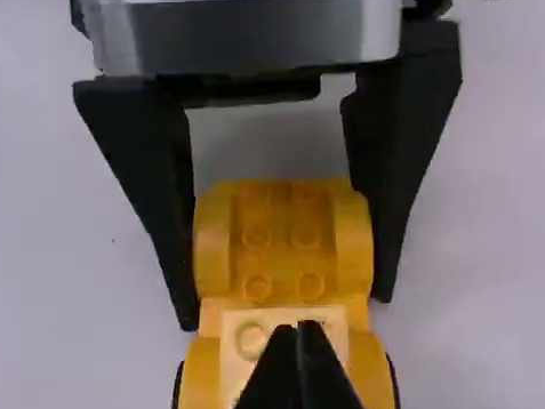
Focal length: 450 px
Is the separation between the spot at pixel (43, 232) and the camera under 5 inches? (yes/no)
no

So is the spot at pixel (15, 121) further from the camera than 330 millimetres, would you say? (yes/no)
no

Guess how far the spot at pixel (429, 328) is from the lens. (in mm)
156

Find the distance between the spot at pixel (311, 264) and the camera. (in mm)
131

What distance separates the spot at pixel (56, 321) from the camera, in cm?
16.1

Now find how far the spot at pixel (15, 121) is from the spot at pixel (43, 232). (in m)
0.062

